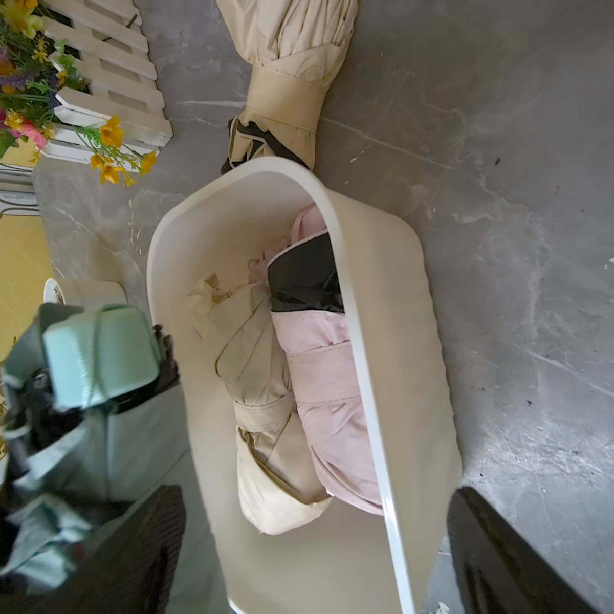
Prompt: Please estimate how far the beige umbrella at (259, 382) lies ahead of the gripper tips along its pointing axis.
Response: About 11.8 centimeters, forward only.

Prompt: Please estimate how far the pink umbrella at (328, 382) lies ahead of the gripper tips along its pointing axis.
Response: About 9.1 centimeters, forward only.

Prompt: So is the beige umbrella at (259, 382) left of the fingers, or right of them?
Response: It's left for the beige umbrella at (259, 382).

Prompt: How far sideways must you move the gripper to be aligned with the pink umbrella at (328, 382)?
Response: Approximately 1.0 centimeters right.

